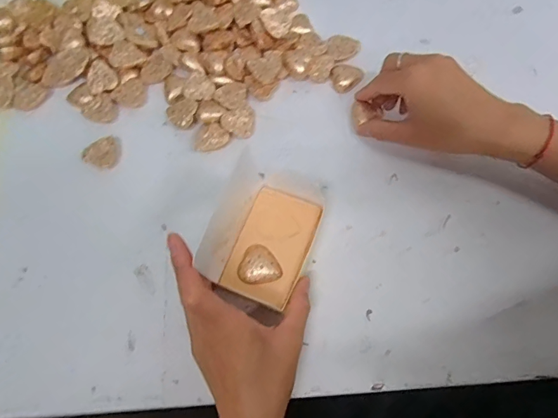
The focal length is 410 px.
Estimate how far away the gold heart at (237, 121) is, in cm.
40.1
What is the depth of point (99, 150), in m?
0.396
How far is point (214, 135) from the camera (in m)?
0.394
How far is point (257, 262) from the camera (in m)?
0.327
